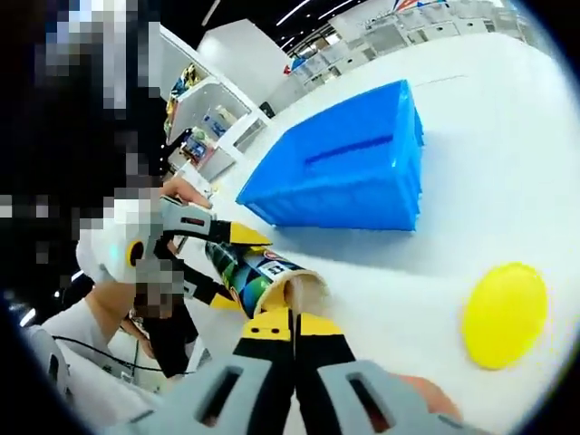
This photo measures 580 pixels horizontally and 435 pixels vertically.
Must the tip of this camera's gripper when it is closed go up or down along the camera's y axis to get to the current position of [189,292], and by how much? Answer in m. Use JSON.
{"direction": "down", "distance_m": 0.028}

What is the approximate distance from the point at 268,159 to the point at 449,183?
0.254 m

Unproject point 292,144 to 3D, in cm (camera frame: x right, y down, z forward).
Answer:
(-1.3, -13.2, 32.4)

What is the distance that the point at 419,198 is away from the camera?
15.3 centimetres

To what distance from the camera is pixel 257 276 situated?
0.461ft

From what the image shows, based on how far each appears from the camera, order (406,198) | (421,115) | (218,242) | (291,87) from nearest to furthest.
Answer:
(406,198), (218,242), (421,115), (291,87)

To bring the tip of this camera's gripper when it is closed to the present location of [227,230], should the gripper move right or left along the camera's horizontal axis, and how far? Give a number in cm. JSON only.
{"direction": "left", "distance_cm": 8.6}

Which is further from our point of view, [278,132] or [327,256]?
[278,132]

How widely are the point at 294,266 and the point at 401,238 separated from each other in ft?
0.309

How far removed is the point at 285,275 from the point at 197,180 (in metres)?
1.067

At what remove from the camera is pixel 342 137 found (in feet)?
0.901

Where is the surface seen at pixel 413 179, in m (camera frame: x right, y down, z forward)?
(0.092, -0.031, 0.132)

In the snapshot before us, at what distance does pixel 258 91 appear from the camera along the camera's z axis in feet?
7.319

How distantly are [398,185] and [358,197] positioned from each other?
35mm

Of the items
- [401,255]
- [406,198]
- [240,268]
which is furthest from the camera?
[240,268]

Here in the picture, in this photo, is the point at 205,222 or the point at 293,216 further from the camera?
the point at 293,216

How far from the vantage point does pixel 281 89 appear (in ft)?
5.706

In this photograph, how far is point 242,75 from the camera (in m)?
2.049

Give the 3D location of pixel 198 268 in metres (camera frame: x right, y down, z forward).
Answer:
(-0.266, 0.133, 0.442)

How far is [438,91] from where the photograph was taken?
8.38 inches

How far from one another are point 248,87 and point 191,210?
2.827m

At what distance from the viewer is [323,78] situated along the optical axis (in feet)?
6.627

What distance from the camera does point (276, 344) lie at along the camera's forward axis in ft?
0.223

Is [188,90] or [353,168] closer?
[353,168]

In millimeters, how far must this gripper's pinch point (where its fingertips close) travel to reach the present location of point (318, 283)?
30

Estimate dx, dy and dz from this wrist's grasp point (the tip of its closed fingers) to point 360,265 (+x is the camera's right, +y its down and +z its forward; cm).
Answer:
(4.3, -1.3, 3.4)

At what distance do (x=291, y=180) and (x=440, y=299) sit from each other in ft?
0.906
